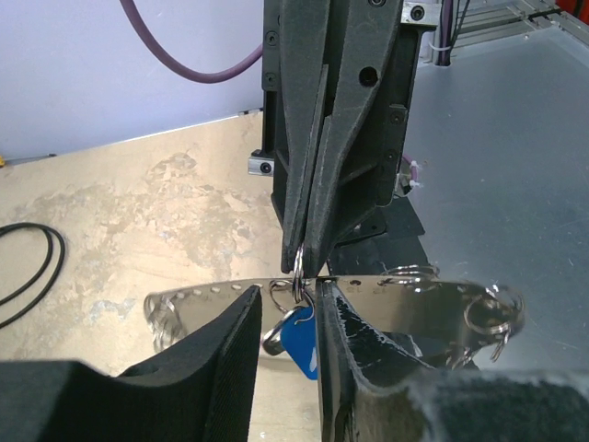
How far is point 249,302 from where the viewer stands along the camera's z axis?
120 millimetres

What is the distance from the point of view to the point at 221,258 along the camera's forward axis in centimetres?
50.5

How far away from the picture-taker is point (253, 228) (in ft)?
1.730

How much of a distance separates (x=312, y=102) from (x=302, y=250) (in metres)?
0.059

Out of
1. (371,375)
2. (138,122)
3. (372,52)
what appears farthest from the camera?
(138,122)

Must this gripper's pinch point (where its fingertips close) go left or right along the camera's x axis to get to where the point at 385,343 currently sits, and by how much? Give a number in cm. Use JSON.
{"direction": "right", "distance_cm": 2.1}

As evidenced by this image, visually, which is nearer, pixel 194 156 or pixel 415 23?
pixel 415 23

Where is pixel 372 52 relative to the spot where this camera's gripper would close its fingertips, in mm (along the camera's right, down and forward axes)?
(31, -92, 5)

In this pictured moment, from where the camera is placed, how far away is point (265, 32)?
0.596ft

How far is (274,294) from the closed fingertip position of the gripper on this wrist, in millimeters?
8

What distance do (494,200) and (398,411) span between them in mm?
509

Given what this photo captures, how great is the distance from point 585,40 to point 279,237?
666 mm

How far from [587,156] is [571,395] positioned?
0.615 metres

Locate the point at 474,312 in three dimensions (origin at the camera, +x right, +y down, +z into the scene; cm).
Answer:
(7.0, 3.5, 14.9)

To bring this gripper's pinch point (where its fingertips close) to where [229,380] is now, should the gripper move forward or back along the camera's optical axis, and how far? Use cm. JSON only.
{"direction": "back", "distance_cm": 6.4}

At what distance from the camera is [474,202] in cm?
48.8

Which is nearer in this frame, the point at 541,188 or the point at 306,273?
the point at 306,273

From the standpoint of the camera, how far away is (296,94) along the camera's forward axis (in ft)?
0.509

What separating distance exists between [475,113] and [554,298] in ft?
1.074

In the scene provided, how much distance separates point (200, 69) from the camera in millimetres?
688

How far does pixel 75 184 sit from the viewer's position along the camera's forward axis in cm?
65.4

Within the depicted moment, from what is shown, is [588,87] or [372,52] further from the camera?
[588,87]

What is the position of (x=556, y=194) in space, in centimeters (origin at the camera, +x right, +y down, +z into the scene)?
(32.8, -3.3, 47.5)

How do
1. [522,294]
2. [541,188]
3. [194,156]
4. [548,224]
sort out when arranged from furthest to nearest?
[194,156] > [541,188] > [548,224] > [522,294]

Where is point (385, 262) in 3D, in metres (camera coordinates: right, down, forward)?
(0.105, 0.049, 0.453)

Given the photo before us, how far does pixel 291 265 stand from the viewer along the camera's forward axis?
0.132 meters

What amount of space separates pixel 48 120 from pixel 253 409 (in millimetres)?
637
